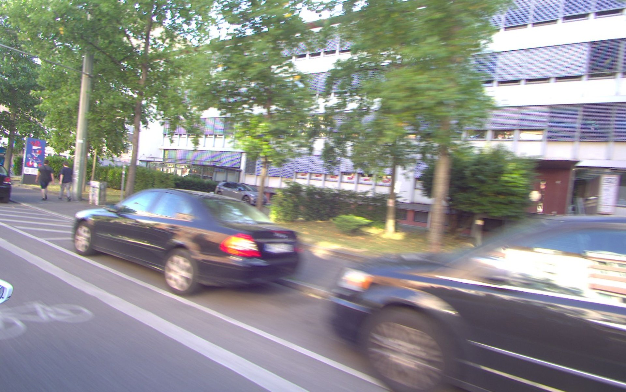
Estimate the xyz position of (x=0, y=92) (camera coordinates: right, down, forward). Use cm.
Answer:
(-2486, -854, 2550)

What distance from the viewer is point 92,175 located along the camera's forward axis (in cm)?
2281

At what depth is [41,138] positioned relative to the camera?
24229 millimetres

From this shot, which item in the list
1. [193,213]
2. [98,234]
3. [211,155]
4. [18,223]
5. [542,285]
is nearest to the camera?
[542,285]

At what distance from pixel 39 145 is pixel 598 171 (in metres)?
34.1

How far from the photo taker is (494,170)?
1229 centimetres

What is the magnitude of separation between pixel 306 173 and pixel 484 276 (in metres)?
25.1

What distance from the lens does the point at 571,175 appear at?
59.4 ft

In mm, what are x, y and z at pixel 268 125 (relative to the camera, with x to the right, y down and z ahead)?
(-1598, -2685, 11292)

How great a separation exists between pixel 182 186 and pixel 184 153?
12488 millimetres

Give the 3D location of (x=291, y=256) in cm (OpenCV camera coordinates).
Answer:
(-36, 79, 515)

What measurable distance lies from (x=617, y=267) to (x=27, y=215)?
45.9ft

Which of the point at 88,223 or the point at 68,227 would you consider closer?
the point at 88,223

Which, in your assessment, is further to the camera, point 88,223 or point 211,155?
point 211,155

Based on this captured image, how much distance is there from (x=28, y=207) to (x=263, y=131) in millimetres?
9702

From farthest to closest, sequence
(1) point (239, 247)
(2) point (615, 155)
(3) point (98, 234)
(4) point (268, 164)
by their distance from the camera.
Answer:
1. (2) point (615, 155)
2. (4) point (268, 164)
3. (3) point (98, 234)
4. (1) point (239, 247)

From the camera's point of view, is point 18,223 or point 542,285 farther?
point 18,223

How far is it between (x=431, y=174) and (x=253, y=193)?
1240 cm

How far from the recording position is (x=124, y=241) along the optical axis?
5361 mm

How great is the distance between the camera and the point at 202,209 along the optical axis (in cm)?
474

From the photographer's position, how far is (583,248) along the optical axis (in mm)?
2381

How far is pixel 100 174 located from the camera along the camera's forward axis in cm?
2569

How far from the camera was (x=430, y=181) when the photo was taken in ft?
53.1
